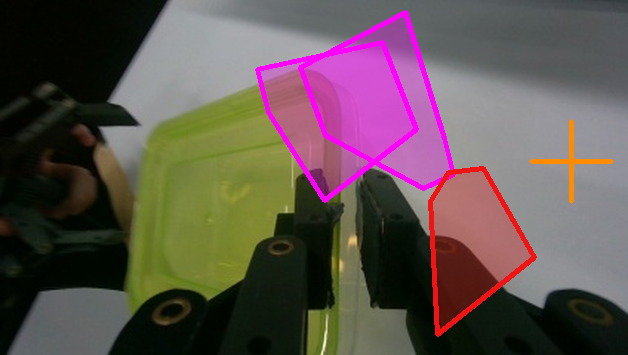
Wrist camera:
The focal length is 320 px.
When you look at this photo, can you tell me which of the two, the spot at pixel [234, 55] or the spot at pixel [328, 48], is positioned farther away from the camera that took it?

The spot at pixel [234, 55]

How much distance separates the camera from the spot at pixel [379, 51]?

0.195 m

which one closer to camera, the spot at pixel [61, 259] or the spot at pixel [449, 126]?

The spot at pixel [449, 126]

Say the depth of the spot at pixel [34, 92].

0.247 m

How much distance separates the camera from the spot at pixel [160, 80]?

0.384 m

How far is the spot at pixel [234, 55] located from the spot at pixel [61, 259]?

0.214 m

